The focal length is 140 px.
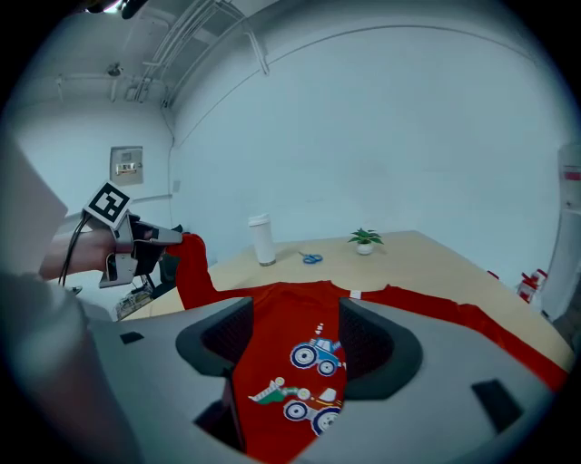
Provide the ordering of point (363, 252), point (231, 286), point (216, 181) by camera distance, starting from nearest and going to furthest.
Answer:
point (231, 286) < point (363, 252) < point (216, 181)

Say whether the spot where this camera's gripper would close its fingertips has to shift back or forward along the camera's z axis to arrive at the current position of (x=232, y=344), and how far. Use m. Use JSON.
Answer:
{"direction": "back", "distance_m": 0.033}

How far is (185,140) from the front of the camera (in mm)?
1271

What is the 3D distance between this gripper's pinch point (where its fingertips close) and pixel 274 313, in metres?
0.196

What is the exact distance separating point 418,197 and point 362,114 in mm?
520

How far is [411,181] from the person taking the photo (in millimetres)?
539

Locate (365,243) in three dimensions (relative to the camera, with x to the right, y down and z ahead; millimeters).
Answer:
(260, 40, 453)

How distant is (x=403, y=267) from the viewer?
0.324 m

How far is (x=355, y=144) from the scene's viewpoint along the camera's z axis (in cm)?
61.8

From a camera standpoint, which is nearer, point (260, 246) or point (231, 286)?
point (231, 286)

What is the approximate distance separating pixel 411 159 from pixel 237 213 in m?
1.249

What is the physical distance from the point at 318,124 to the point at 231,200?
0.883 metres

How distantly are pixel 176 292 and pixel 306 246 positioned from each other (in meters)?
0.587

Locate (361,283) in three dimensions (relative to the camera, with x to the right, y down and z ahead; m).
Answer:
(0.175, 0.129, 0.313)

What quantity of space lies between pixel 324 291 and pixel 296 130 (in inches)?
34.77

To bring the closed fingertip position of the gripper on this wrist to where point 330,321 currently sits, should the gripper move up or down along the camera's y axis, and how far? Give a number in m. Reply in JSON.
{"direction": "down", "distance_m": 0.109}

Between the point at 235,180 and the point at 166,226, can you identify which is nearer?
the point at 235,180

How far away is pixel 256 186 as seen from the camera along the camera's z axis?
38.09 inches

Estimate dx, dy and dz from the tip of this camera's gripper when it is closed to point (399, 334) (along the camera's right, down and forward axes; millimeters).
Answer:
(60, -2, -59)

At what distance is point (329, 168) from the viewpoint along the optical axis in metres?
0.717

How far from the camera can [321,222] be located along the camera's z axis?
818 mm

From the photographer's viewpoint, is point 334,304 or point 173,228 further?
point 173,228

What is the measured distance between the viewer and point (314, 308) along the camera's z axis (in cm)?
25.9

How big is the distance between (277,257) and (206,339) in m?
0.546

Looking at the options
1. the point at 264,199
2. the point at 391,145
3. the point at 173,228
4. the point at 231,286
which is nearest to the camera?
the point at 231,286

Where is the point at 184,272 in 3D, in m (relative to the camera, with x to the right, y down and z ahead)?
(-0.226, 0.085, 0.240)

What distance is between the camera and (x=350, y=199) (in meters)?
0.710
